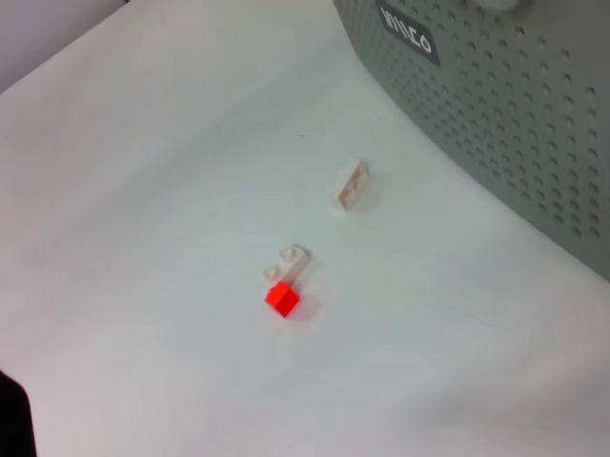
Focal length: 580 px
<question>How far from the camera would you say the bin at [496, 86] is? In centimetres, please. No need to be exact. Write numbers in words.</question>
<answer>twenty-four centimetres</answer>
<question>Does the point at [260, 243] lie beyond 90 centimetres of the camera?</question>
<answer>no</answer>
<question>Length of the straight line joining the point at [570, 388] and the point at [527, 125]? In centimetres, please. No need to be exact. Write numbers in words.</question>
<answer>twelve centimetres</answer>
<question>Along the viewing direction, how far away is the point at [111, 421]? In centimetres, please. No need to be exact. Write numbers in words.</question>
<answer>thirty-six centimetres</answer>
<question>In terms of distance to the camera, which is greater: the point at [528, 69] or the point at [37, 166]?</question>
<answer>the point at [37, 166]</answer>
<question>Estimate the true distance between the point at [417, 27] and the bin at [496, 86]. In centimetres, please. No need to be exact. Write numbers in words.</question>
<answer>five centimetres</answer>
